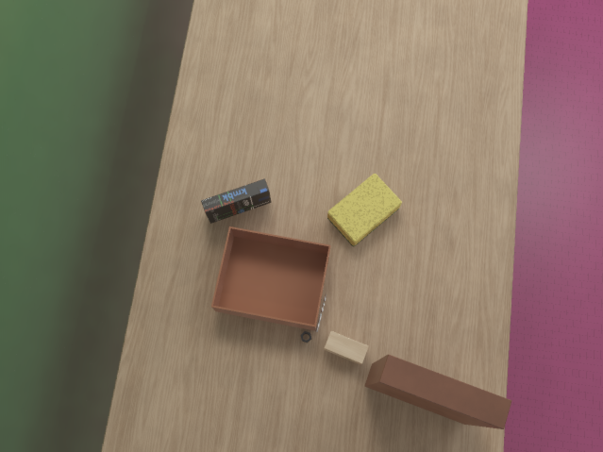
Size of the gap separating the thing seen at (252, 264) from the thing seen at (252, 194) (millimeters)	32 millimeters
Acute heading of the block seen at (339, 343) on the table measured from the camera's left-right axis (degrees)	22°
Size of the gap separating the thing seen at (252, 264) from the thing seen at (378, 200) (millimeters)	36 millimeters
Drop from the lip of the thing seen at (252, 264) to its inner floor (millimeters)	53 millimeters
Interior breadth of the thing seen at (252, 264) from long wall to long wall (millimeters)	124 millimeters
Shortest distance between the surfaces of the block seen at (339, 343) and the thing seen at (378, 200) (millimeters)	147 millimeters
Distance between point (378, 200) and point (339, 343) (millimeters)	239 millimeters
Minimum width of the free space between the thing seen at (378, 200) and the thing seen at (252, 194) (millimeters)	97 millimeters
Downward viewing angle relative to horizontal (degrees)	75°
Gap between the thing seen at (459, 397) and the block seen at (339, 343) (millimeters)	16 millimeters
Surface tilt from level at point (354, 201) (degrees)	0°
